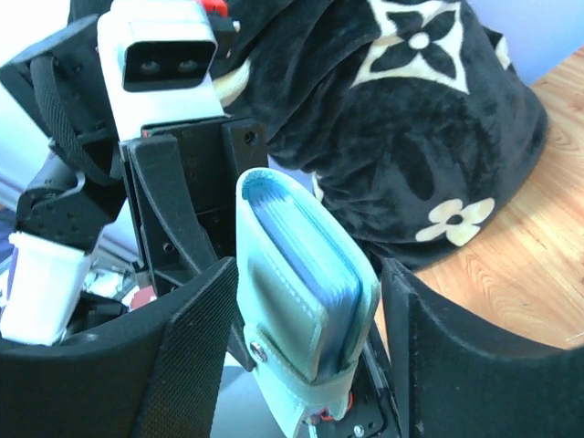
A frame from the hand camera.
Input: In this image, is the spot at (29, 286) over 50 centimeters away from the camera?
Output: no
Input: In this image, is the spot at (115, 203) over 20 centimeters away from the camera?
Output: yes
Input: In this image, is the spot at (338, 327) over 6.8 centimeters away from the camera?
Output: yes
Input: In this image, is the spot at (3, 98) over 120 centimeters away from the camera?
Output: no
